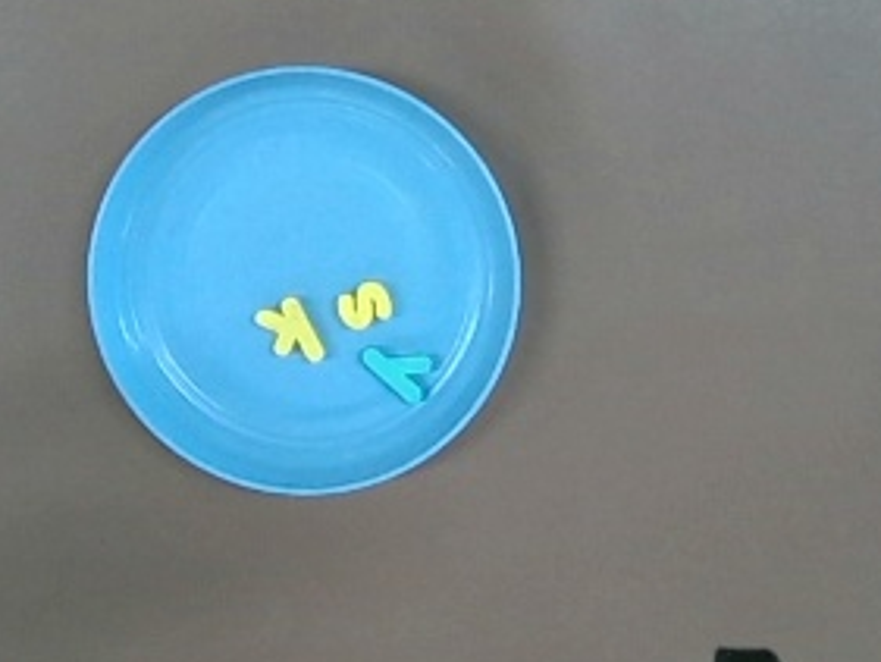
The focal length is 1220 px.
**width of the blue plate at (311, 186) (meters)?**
The blue plate at (311, 186): about 0.197 meters.

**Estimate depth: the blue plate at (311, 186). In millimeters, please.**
569 millimeters or so.

